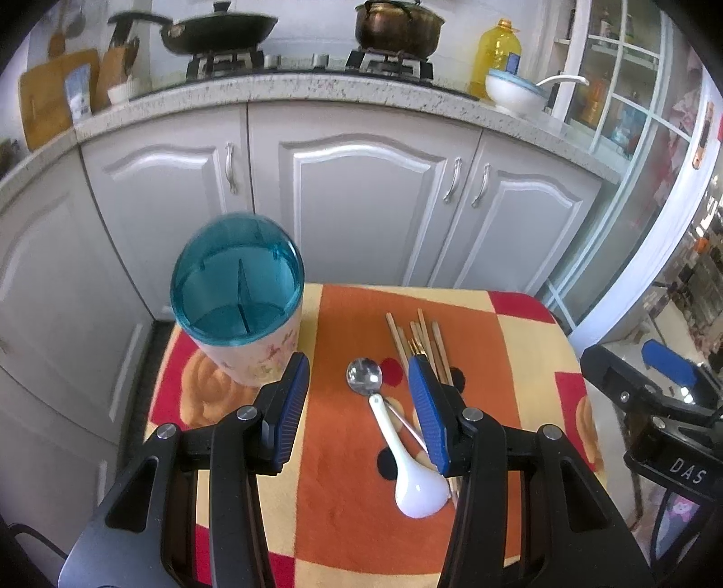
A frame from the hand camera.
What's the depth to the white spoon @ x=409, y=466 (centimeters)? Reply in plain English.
About 23.6 cm from the camera.

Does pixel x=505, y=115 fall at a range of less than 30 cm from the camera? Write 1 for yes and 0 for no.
0

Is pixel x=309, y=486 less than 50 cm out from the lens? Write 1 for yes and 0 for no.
1

